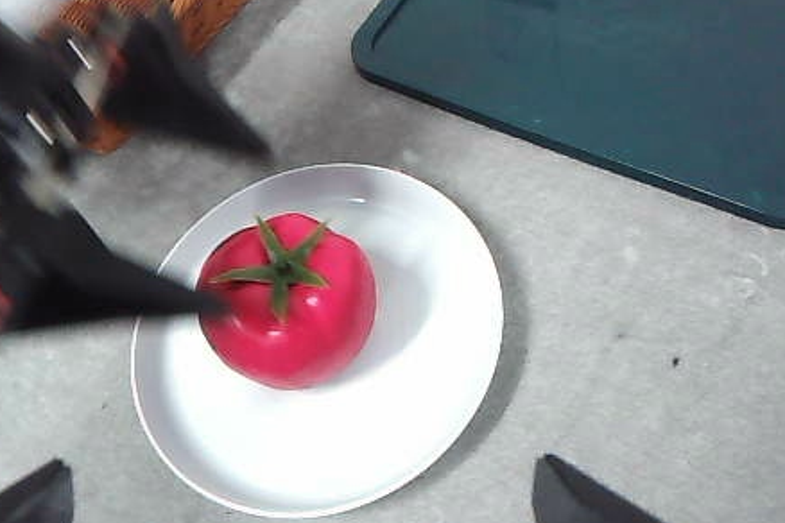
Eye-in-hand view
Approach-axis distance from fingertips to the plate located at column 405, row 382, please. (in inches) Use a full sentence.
To be level with the plate located at column 405, row 382, the gripper must still advance 8.9in.

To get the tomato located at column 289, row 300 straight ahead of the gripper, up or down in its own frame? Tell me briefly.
Shift down.

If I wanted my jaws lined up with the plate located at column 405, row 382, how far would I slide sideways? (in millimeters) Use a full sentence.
Measured sideways from the fingers, the position of the plate located at column 405, row 382 is 47mm to the right.

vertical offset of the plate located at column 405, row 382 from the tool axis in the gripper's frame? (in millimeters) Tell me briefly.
You'd move 102mm down.

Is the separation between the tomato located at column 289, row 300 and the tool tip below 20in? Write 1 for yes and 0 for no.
1

